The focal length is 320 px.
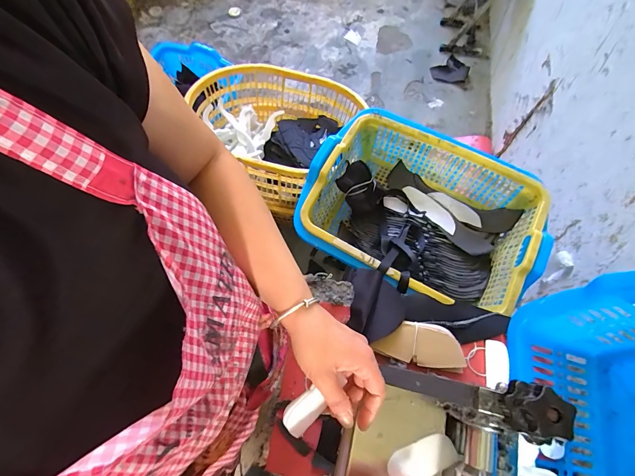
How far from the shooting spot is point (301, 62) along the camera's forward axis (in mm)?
1720

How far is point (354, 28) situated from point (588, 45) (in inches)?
44.62

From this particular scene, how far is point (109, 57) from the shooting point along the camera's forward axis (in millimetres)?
207

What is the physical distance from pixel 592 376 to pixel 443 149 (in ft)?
1.778

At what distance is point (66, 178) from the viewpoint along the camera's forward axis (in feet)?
0.550

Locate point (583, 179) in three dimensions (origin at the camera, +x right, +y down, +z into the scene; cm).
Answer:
(73.5, -16.1, 89.4)

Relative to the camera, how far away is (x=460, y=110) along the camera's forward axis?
63.94 inches

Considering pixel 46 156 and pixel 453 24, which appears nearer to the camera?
pixel 46 156

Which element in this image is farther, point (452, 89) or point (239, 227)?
point (452, 89)

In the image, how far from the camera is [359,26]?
1.760 m

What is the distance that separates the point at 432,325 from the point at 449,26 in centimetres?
185.3

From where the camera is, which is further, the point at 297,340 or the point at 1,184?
the point at 297,340

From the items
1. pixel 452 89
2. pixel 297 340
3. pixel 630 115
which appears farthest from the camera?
pixel 452 89

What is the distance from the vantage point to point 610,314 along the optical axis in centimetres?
50.4

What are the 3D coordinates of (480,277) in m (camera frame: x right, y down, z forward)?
(0.384, 0.093, 0.763)

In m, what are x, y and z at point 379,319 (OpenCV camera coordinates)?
(0.112, 0.146, 0.578)

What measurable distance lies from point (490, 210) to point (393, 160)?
285 mm

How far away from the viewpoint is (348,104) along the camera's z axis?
114.9cm

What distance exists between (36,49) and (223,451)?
0.385 metres

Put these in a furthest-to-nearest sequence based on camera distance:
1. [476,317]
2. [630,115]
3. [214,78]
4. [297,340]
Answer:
[214,78], [630,115], [476,317], [297,340]

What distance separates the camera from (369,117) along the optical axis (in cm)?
80.8

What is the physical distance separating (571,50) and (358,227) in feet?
3.059

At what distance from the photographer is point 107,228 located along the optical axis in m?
0.187
